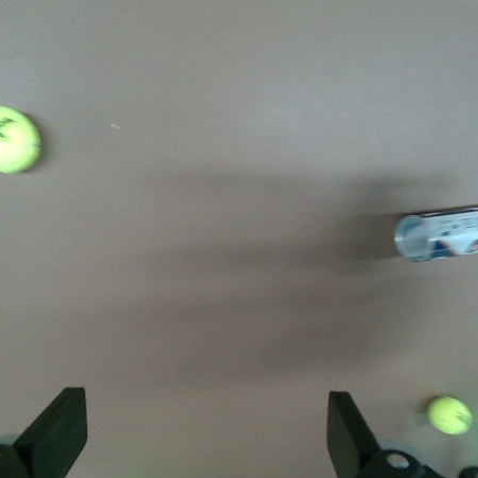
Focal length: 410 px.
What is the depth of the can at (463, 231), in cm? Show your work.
Real size ≈ 7.0 cm
Opposite edges: (460, 208), (466, 254)
Apparent size = √((466 − 460)² + (254 − 208)²) = 46 px
Distance from the camera = focal length × real size / apparent size = 410 × 7.0 / 46 = 62.4 cm
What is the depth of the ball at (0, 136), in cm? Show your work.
Real size ≈ 6.7 cm
Opposite edges: (0, 105), (0, 172)
Apparent size = 172 − 105 = 67 px
Distance from the camera = focal length × real size / apparent size = 410 × 6.7 / 67 = 41.0 cm
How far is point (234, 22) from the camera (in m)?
0.50
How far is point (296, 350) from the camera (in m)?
0.67
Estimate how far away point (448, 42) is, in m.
0.60
